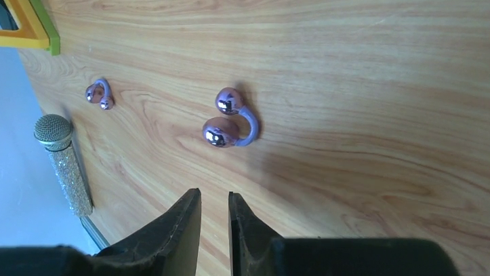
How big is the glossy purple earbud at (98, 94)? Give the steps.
Real size ≈ 2.7 cm
Edges: (95, 81), (102, 109)
Size in the image = sqrt((102 - 95)^2 + (109 - 81)^2) = 29 px
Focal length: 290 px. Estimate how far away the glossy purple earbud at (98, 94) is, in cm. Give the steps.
Depth = focal length * real size / size in the image = 290 * 2.7 / 29 = 27.0 cm
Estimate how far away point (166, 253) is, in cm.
7.4
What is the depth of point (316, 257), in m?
0.033
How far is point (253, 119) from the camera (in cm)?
13.6
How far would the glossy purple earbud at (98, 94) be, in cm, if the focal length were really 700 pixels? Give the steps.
Depth = focal length * real size / size in the image = 700 * 2.7 / 29 = 65.2 cm
